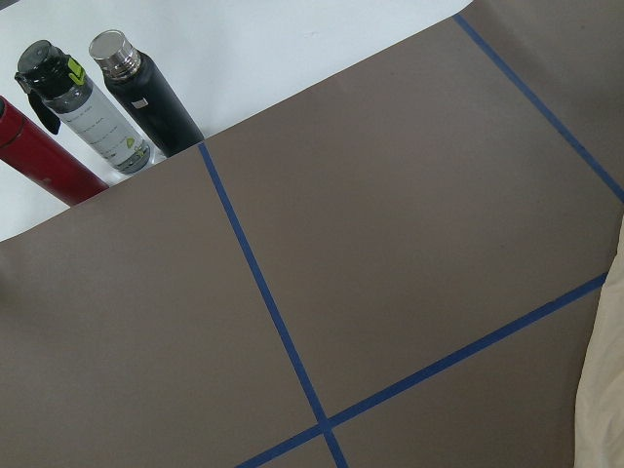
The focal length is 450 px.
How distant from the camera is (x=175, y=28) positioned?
0.877m

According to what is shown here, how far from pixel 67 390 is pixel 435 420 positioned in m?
0.408

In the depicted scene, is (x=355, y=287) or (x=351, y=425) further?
(x=355, y=287)

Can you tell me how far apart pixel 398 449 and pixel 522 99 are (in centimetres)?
43.5

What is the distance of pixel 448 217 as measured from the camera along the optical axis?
1.709 feet

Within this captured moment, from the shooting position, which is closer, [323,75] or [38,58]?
[38,58]

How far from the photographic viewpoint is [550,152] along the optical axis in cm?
53.1

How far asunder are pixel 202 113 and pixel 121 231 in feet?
0.938

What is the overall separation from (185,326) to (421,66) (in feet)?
1.481

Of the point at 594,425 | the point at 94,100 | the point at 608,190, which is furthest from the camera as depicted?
the point at 94,100

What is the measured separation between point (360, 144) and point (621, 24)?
0.373 m

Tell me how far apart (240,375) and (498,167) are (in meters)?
0.381

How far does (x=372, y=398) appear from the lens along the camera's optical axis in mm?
460

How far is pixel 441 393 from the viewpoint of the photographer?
45.1cm

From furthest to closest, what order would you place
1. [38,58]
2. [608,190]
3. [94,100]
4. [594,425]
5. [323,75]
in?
[323,75], [94,100], [38,58], [608,190], [594,425]

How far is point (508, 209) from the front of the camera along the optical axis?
0.513 m

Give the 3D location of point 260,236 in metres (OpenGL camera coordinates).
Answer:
(-0.063, 0.000, -0.554)

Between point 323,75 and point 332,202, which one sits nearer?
point 332,202

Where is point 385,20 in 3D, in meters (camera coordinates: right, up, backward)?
(0.128, 0.377, -0.792)

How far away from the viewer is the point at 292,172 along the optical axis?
1.909ft

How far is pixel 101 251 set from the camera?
58.5 cm

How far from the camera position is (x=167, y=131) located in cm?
65.0

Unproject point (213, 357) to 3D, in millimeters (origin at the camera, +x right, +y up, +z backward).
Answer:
(-111, -135, -505)
